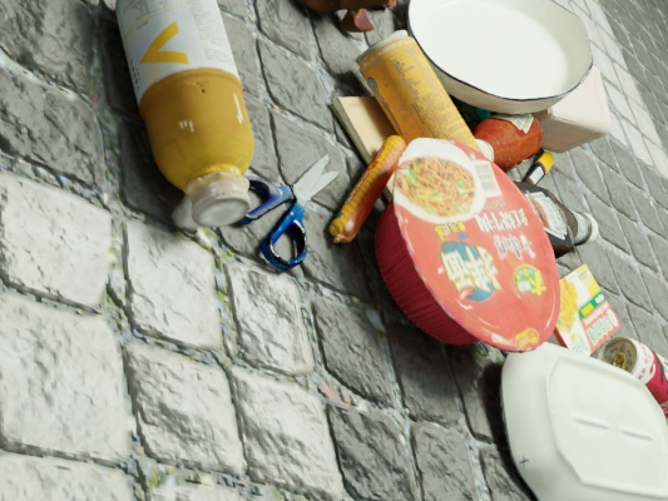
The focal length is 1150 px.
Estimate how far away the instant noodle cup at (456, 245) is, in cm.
94.3
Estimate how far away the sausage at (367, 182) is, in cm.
93.6
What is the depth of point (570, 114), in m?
1.289
